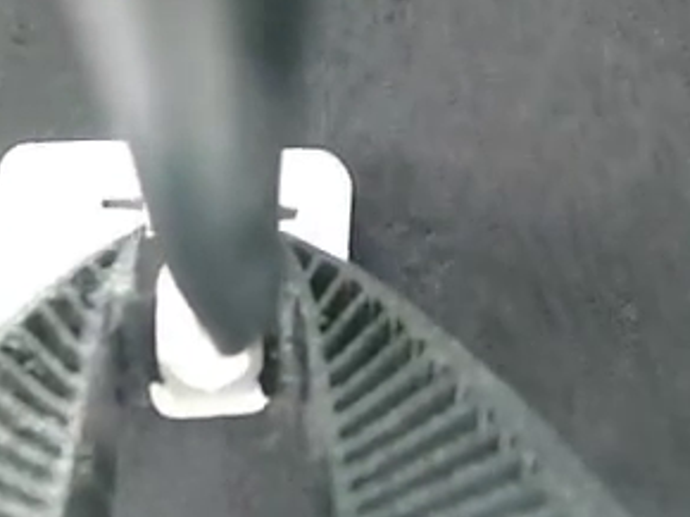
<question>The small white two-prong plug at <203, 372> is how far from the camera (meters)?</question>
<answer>0.127m</answer>
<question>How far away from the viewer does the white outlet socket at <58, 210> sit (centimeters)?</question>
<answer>14.1cm</answer>
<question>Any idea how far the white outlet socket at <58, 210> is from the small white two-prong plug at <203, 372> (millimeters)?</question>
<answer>32mm</answer>
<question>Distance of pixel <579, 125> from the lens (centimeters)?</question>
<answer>16.0cm</answer>
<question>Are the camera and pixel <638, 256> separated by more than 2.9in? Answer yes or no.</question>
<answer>yes</answer>
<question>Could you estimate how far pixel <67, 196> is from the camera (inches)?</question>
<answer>5.6in</answer>
